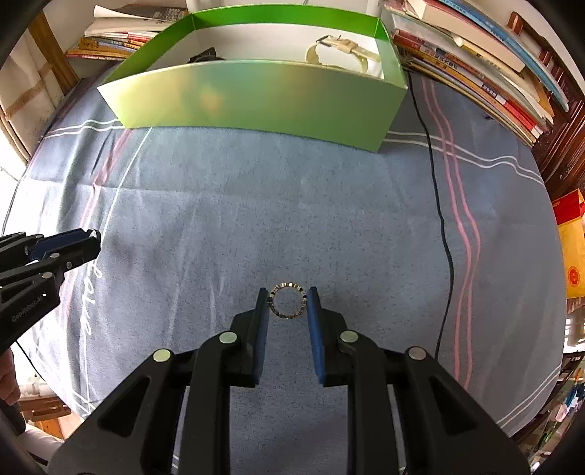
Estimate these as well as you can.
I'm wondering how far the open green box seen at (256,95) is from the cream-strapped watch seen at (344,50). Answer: ~4.0 inches
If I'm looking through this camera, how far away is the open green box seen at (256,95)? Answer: ~5.6 inches
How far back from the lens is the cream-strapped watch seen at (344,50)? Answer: ~5.9 inches
